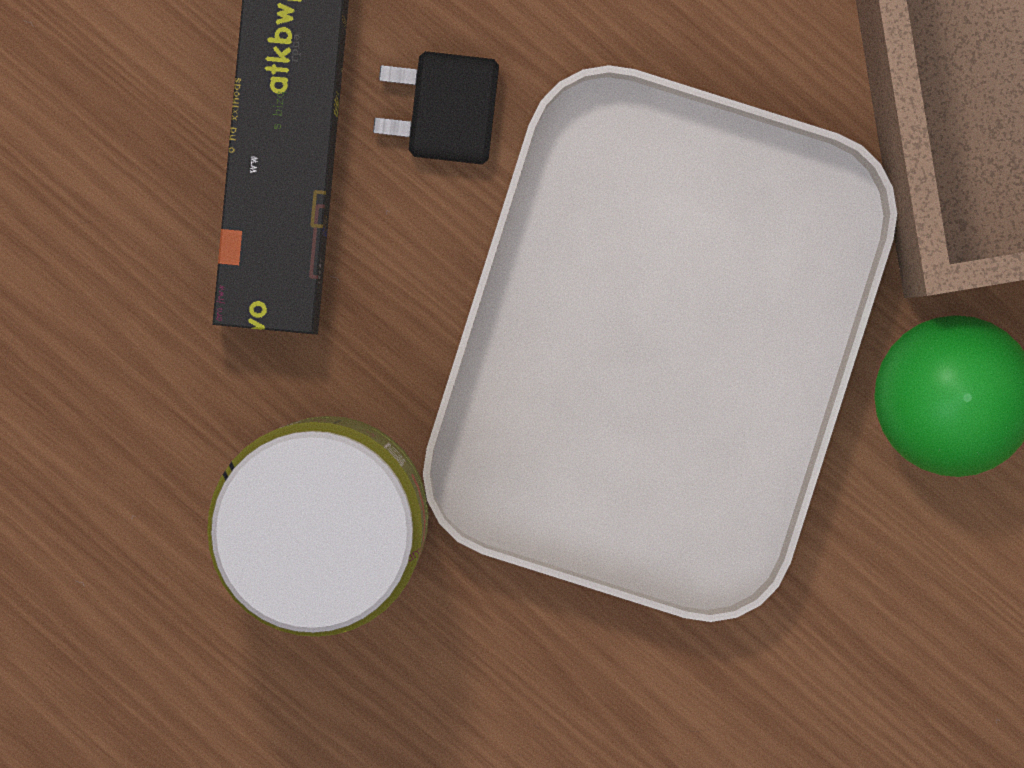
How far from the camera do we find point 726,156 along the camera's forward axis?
1.354m

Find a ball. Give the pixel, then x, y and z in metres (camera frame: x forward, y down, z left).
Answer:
(953, 396), at (1.292, 0.005, -0.178)

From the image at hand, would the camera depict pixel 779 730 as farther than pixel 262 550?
Yes

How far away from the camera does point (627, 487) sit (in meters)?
1.356

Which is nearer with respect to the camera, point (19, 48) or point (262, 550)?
point (262, 550)

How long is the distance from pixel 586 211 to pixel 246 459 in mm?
204

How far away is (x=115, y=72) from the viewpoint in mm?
1356

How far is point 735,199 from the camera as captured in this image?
4.442ft

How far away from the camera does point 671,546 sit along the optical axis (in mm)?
1356

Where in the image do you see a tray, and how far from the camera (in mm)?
(659, 343), 1355 mm

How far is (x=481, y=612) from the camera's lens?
1.359 meters

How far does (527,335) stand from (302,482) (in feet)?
0.517

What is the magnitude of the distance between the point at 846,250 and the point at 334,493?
259mm

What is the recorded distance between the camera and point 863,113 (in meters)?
1.356

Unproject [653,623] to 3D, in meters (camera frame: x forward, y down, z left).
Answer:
(1.360, 0.101, -0.060)

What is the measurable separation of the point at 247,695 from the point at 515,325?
7.62 inches

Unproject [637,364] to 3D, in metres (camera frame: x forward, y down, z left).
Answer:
(1.355, -0.008, -0.053)

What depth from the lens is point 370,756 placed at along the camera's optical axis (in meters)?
1.360
